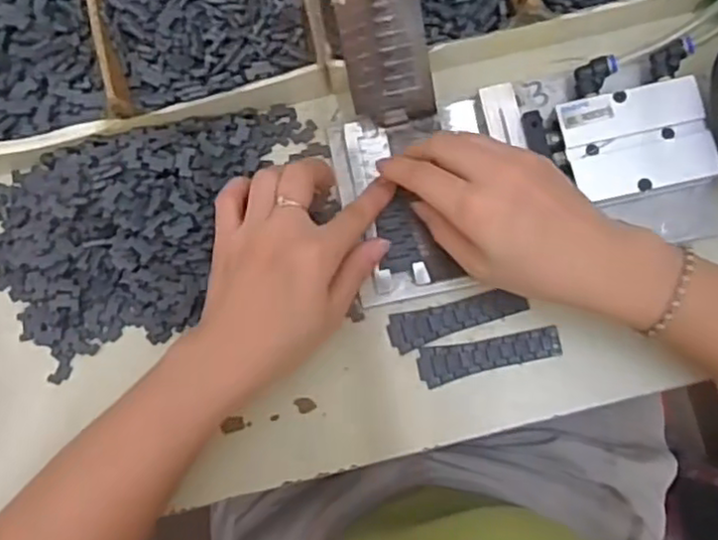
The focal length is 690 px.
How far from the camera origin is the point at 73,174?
41.9 centimetres

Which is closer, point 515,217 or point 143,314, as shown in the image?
point 515,217

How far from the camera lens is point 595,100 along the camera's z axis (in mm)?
402

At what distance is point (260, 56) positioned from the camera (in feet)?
1.39

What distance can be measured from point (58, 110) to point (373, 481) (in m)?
0.34

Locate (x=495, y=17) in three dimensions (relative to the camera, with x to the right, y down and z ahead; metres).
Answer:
(0.082, -0.151, 0.414)

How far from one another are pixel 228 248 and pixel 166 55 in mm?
128

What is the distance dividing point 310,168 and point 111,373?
0.603 feet

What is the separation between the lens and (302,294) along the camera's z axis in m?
0.37

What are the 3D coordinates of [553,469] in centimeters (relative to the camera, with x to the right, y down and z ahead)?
(15.6, 16.0, 55.6)

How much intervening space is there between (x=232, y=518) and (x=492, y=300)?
31.8 cm

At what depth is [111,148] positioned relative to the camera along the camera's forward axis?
0.42 m

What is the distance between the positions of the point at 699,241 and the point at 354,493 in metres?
0.30

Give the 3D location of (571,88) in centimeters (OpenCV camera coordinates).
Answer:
(13.0, -11.1, 42.4)

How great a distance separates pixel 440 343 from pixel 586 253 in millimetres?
110

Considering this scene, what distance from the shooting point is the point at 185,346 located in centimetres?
37.4

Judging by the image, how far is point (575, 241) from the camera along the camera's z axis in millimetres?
348

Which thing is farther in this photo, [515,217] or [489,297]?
[489,297]

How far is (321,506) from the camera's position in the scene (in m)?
0.53

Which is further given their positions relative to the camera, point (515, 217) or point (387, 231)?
point (387, 231)

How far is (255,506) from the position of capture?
22.83 inches
